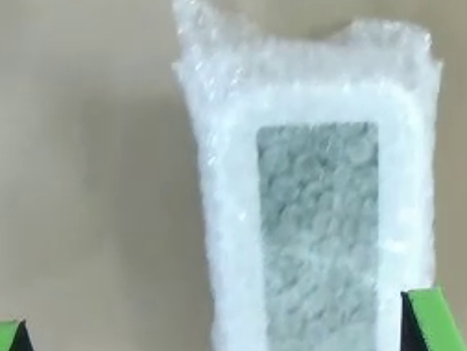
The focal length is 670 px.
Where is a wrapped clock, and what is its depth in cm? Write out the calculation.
Location: (312, 252)
Edge pixels: (205, 217), (432, 225)
Apparent size = √((432 − 205)² + (225 − 217)²) = 227 px
Actual size ≈ 7.9 cm
Depth = focal length × actual size ÷ apparent size = 670 × 7.9 ÷ 227 = 23.3 cm
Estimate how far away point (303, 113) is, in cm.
21.6
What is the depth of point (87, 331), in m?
0.305
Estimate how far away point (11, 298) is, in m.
0.306
